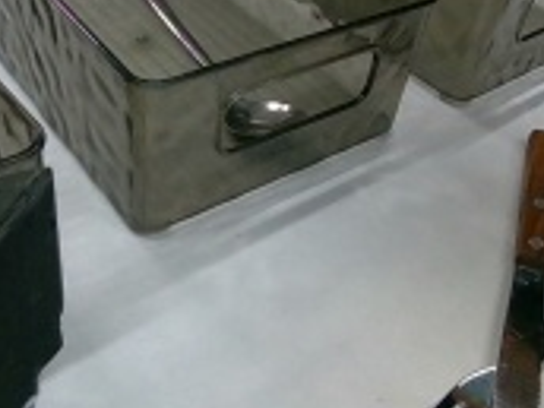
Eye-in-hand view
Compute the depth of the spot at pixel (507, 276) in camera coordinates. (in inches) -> The depth is 11.4 in.
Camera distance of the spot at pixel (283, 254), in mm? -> Looks like 283 mm.
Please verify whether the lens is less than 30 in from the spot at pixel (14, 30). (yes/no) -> Yes.
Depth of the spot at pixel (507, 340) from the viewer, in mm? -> Depth: 258 mm.
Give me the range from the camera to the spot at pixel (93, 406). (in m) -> Its depth is about 0.225 m.
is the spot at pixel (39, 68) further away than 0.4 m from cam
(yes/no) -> No.
